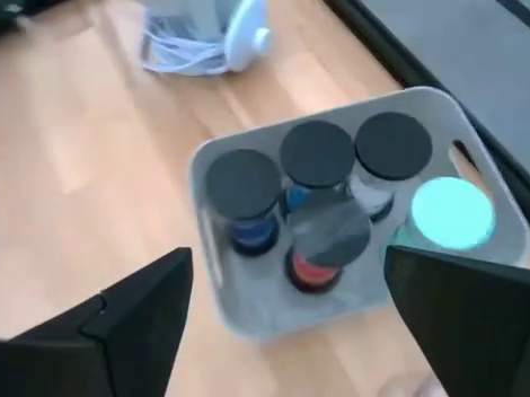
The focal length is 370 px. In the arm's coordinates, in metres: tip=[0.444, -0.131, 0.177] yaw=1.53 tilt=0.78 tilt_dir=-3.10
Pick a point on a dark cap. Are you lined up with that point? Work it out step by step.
Dark cap: pixel (394, 148)
Where the gripper would land, going straight down: (292, 327)
Error right in the picture ≈ 0.064 m
Error up in the picture ≈ 0.094 m
Picture right, in the arm's axes = (cos(yaw), sin(yaw)) = (cos(1.53), sin(1.53)) = (0.041, 0.999)
Picture up, in the arm's axes = (-sin(yaw), cos(yaw)) = (-0.999, 0.041)
Move = error right × picture right + error up × picture up = 0.064 × (0.041, 0.999) + 0.094 × (-0.999, 0.041) = (-0.091, 0.068) m
Target = tip + move = (0.444, -0.131) + (-0.091, 0.068) = (0.353, -0.063) m
Distance to move = √((-0.091)² + 0.068²) = 0.114 m
Lined up (within 0.02 m)? 0.114 ≥ 0.02, so no
